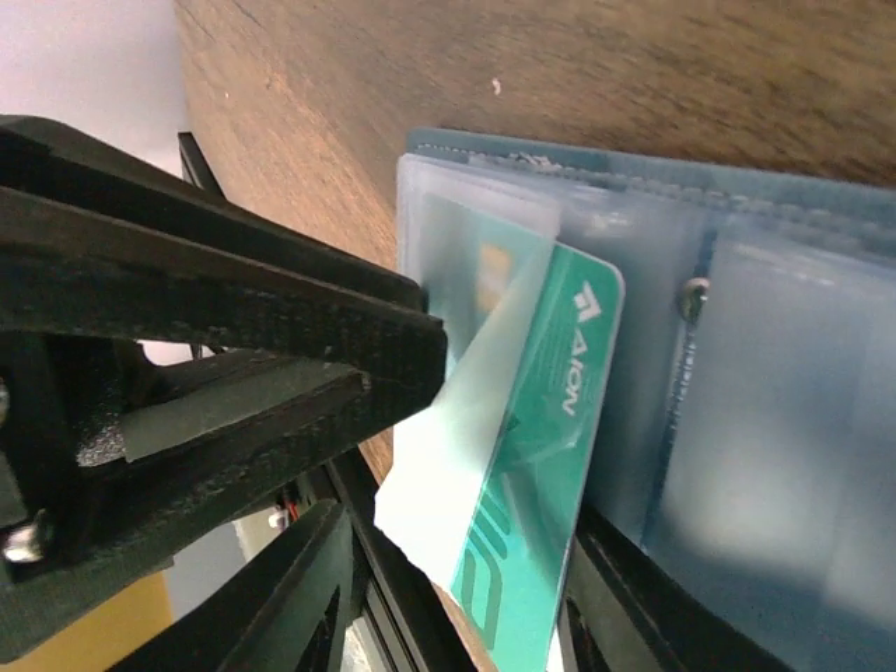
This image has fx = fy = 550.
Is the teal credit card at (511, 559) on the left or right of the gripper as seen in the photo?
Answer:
To line up with the teal credit card at (511, 559), the gripper must shift right.
